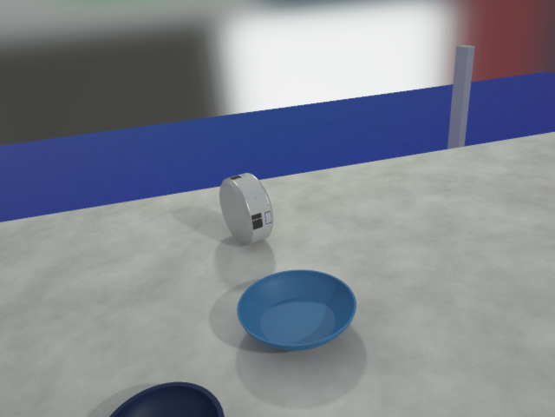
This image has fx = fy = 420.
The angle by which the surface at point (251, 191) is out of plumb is 51°.
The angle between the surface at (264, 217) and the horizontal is 87°.
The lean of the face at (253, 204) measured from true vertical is 29°.
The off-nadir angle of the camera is 65°.
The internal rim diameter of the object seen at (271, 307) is 10 cm.
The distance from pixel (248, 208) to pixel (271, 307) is 12 cm.
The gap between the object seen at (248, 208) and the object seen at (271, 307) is 8 cm.
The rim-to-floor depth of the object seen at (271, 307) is 2 cm.
